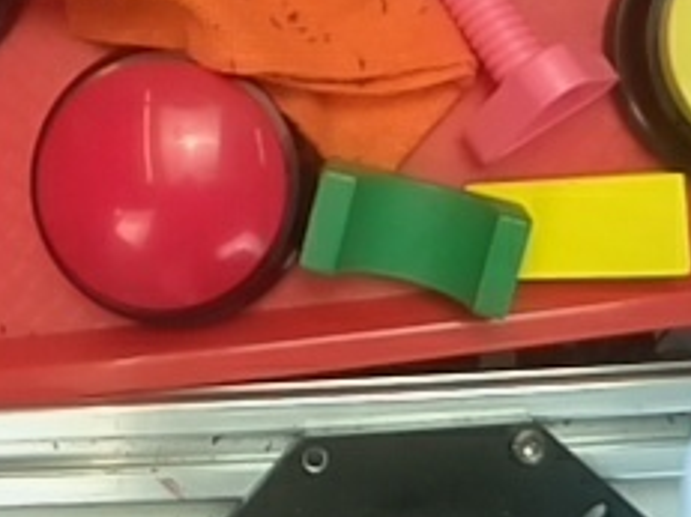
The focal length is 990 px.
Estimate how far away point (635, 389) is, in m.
0.295
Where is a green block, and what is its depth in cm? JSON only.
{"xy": [420, 231], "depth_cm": 27.9}
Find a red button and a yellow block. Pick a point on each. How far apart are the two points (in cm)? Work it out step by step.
Red button: pixel (163, 180), depth ≈ 27.0 cm
Yellow block: pixel (602, 225), depth ≈ 29.2 cm
Offset in the image plane ≈ 12.7 cm
Depth offset = 29.2 - 27.0 = 2.2 cm
Total distance = sqrt(offset in the image plane^2 + depth offset^2) = sqrt(12.7^2 + 2.2^2) = 12.9 cm
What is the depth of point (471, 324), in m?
0.291
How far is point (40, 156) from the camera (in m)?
0.284
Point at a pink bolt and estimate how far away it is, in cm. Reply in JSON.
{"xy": [513, 55], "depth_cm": 28.5}
